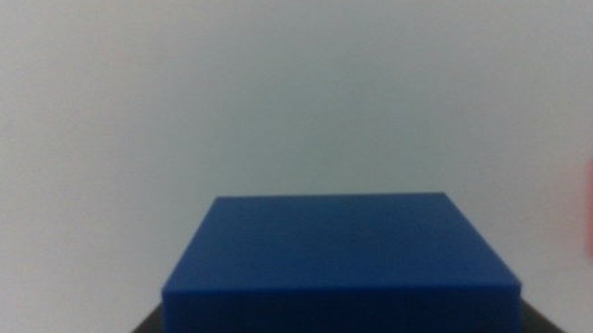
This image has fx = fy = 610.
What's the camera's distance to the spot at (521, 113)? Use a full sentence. The z-distance from the camera to the spot at (521, 113) is 12.5 in.
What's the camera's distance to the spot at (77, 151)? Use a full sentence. The z-distance from the camera to the spot at (77, 151) is 12.8 in.
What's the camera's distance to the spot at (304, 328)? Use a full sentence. The z-distance from the camera to the spot at (304, 328) is 3.6 in.
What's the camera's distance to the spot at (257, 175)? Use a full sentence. The z-distance from the camera to the spot at (257, 175) is 12.8 in.
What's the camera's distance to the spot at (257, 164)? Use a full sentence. The z-distance from the camera to the spot at (257, 164) is 12.8 in.
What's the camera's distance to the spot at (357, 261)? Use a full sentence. The z-distance from the camera to the spot at (357, 261) is 4.1 in.
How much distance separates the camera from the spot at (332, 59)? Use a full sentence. The camera is separated from the spot at (332, 59) by 12.7 in.
